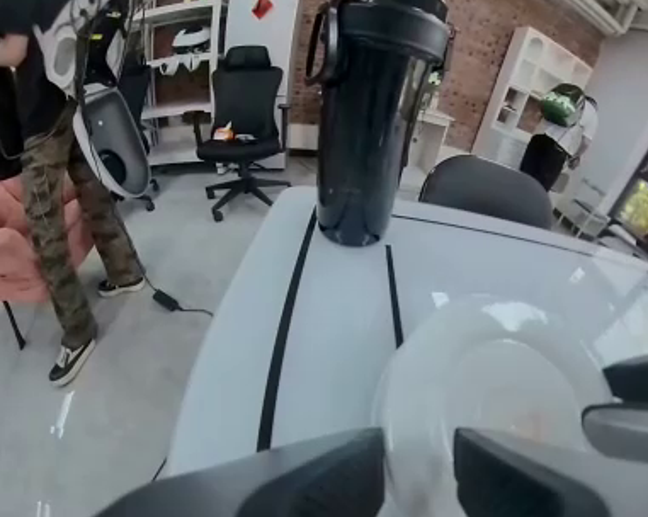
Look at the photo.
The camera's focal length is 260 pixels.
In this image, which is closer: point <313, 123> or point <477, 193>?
point <477, 193>

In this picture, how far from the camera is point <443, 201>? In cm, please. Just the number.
65.5

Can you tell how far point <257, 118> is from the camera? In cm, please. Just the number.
189.2

